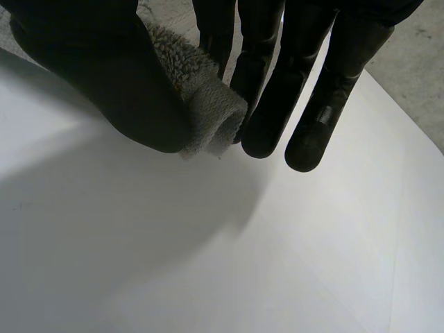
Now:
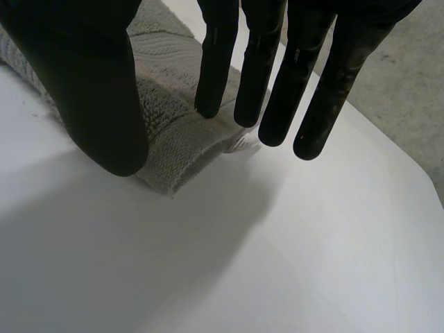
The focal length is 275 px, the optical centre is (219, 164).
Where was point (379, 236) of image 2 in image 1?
[384, 226]
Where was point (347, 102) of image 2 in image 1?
[372, 79]
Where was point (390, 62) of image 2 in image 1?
[425, 38]
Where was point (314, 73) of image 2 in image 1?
hidden
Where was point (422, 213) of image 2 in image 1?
[432, 201]
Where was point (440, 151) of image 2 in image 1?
out of view
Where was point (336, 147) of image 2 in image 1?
[355, 133]
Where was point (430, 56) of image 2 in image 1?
out of view
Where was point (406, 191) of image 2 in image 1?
[419, 179]
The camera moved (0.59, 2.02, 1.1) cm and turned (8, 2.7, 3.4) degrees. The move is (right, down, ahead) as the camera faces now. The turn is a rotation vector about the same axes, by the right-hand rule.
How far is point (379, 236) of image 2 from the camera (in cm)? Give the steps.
Match in image 1: (384, 226)
Lens distortion: small
With the camera's turn undone = (384, 226) rotated by (-8, -2.7, -3.4) degrees = (377, 256)
Parallax in y = 256 - 236 = 20 px
Pixels from centre = 256 - 164 = 92 px
Depth = (focal length * move down - pixels from centre * move ahead) / parallax = (275 * 2.02 - 92 * 1.1) / 20 = (555.5 - 101.2) / 20 = 454.3 / 20 = 22.7 cm
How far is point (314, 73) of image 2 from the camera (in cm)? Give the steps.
Match in image 1: hidden, so can't triangulate
Depth: about 60.9 cm
